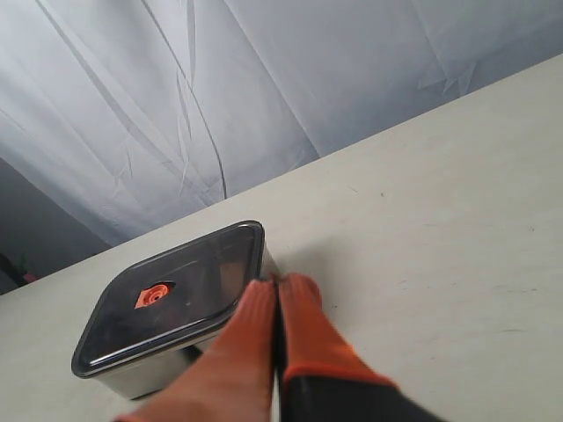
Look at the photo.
Kindly provide the distance between the point at column 81, row 181 and the point at column 74, row 163. Report lengths in inches. Just the number. Answer: 1.9
Which is further into the scene, the point at column 388, row 277 or the point at column 81, row 181? Answer: point at column 81, row 181
What's the camera's distance to the point at column 483, row 36 in inches? Just the number. Answer: 24.5
Determine the additional camera distance of the point at column 74, row 163 over the point at column 249, row 204. Report lengths in inches. Just the number. Answer: 8.7
how far away is the point at column 87, row 400 from the camera in this shot
Report lengths in inches. Just the number. Answer: 19.2
How far away does the point at column 379, row 176 sit from the point where this was shot in inches? Just the number. Answer: 22.3
